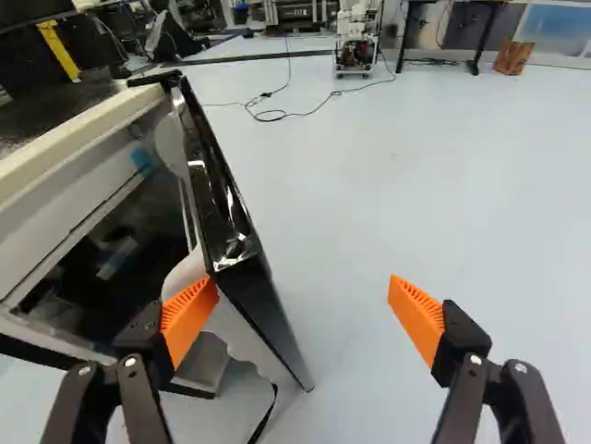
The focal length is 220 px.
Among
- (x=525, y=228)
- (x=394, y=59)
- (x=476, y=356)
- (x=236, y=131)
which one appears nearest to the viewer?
(x=476, y=356)

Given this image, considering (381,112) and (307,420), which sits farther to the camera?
(381,112)

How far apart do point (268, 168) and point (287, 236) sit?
68.3cm

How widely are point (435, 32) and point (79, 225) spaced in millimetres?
4177

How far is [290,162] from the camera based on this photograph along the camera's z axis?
5.367ft

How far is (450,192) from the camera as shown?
133.2cm

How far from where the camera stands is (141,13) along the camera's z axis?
15.117 feet

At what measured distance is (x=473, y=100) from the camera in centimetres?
217.7

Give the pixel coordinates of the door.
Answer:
[245, 268]

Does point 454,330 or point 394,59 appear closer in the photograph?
point 454,330

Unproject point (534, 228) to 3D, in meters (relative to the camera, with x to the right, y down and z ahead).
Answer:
(1.197, -0.025, 1.126)

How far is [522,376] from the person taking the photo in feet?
0.309

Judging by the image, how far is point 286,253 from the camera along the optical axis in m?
1.094

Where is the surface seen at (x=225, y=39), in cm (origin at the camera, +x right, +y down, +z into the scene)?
(-194.2, -471.0, 524.9)

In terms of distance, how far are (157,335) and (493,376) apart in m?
0.167

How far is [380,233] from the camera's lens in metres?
1.155

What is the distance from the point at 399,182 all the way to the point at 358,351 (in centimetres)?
106.1

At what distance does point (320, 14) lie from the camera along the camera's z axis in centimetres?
460.8
